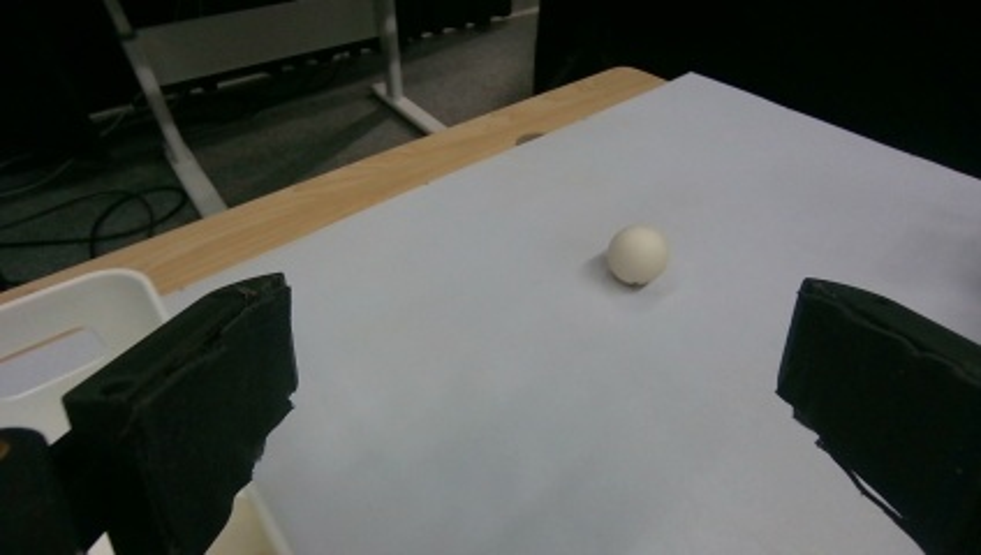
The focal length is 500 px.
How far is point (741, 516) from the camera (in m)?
0.24
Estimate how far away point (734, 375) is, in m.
0.29
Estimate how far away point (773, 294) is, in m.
0.34
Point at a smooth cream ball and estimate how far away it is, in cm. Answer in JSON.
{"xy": [639, 243], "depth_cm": 32.3}
